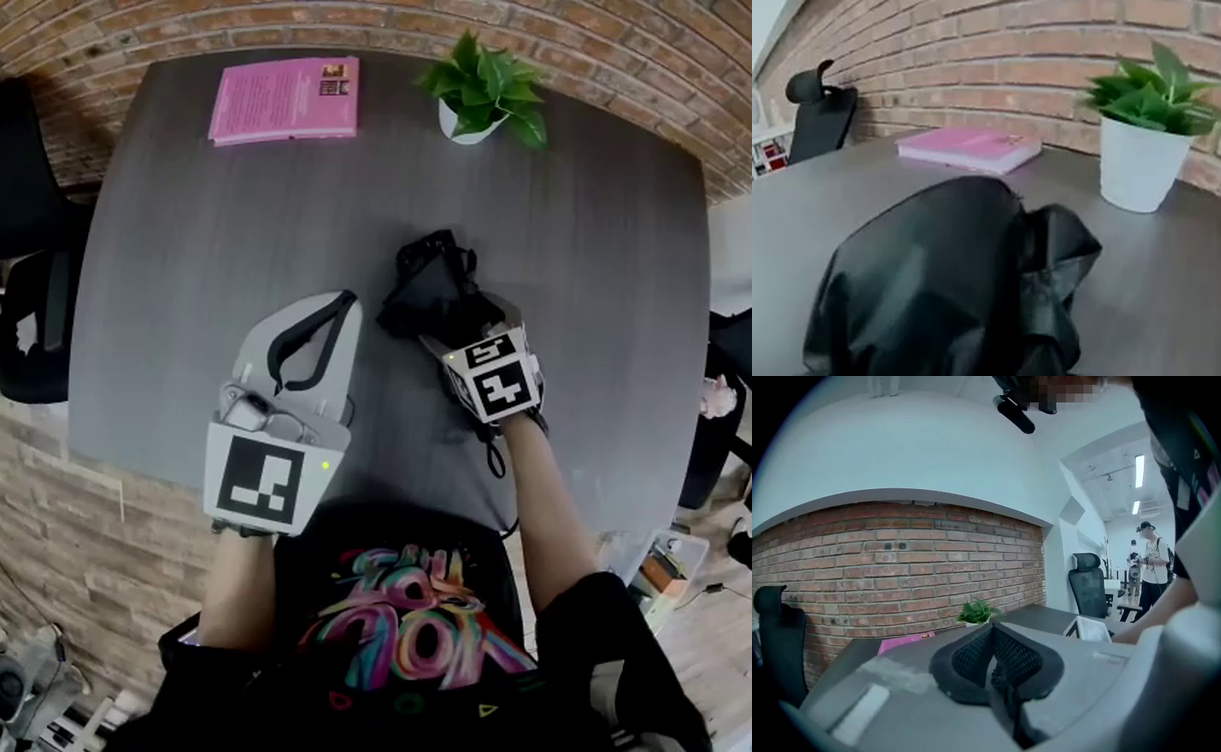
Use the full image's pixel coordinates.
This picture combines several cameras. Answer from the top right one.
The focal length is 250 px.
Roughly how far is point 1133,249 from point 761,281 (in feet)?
1.164

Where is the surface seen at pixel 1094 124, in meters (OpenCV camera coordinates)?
(0.200, -0.121, 0.466)

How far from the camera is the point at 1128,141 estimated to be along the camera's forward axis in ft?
0.850

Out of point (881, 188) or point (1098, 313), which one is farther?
point (881, 188)

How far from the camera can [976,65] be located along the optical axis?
0.592m

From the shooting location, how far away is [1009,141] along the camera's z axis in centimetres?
45.8

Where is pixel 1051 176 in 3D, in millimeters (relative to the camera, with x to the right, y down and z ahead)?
(97, -19, 383)

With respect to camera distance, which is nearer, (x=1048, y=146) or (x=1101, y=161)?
(x=1101, y=161)

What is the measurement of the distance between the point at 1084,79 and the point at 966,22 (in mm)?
309

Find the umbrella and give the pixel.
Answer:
[928,296]

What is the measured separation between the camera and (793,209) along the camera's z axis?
0.297m

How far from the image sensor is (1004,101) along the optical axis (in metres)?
0.575

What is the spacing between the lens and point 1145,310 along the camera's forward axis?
15.5cm

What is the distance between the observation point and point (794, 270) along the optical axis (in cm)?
18.3

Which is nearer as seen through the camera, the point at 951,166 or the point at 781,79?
the point at 951,166

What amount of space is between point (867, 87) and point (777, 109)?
1116mm

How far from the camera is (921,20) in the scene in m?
0.649

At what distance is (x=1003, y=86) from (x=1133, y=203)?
0.393 metres
